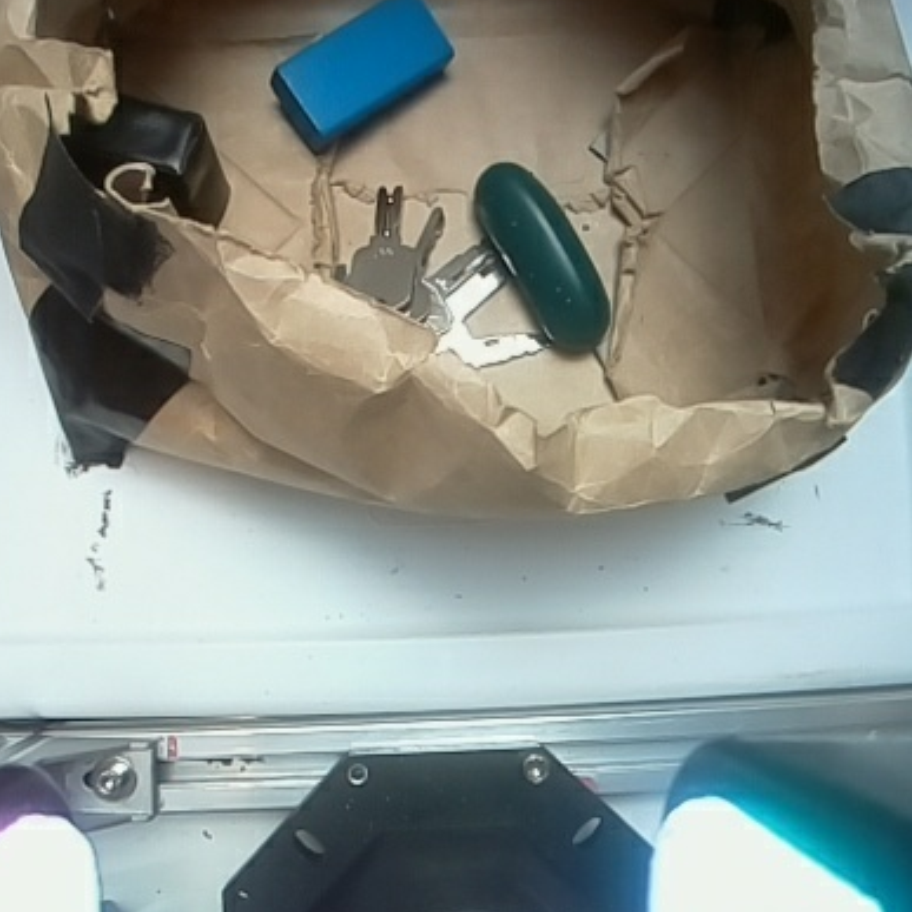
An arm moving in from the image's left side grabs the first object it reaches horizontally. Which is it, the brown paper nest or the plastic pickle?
The brown paper nest.

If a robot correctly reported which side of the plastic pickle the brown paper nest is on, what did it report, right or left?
Left.

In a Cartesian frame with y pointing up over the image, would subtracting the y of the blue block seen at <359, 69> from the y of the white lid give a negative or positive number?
Negative.

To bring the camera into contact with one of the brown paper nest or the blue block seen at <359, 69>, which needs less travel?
The brown paper nest.

